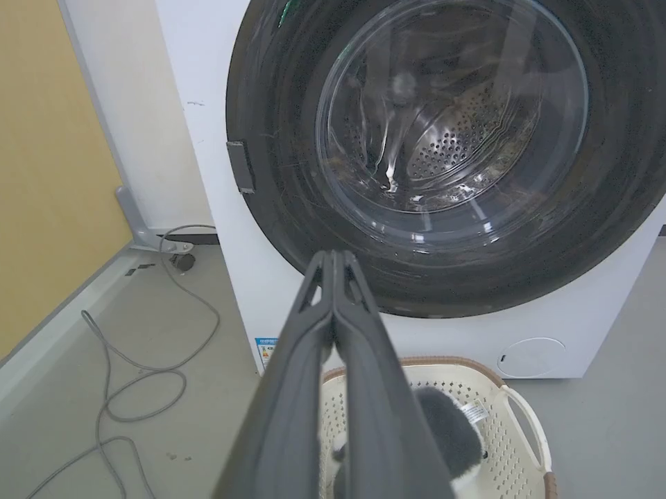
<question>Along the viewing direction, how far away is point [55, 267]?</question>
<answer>83.4 cm.</answer>
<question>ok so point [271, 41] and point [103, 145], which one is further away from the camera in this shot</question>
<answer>Point [103, 145].</answer>
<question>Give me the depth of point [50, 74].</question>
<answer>77.4 cm.</answer>
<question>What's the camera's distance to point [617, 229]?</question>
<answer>38.2 cm.</answer>
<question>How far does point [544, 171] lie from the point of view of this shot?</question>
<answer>41.0 cm.</answer>
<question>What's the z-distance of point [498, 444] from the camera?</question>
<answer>46.8 cm.</answer>
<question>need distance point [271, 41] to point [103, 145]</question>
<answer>86.8 cm.</answer>
